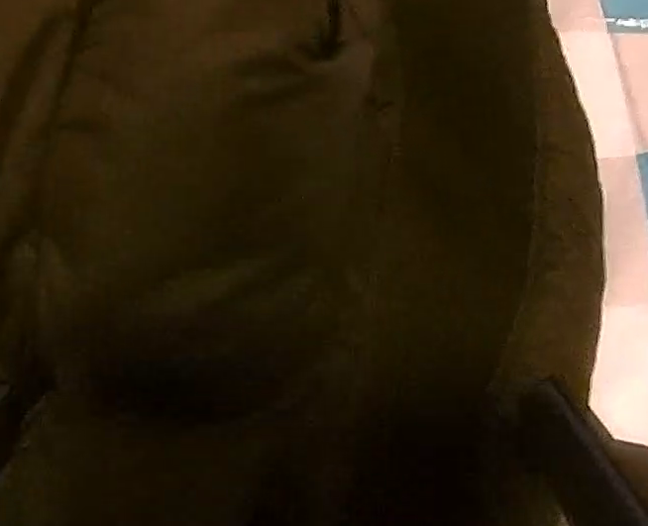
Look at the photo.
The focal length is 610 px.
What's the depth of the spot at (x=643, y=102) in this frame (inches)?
~7.6 in
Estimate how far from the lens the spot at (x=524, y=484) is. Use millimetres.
~106 mm
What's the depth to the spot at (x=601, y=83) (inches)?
~8.0 in
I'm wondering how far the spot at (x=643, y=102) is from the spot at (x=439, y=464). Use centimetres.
~15.6 cm
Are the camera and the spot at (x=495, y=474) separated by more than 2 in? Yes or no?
Yes
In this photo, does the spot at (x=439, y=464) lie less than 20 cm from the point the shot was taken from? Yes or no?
Yes
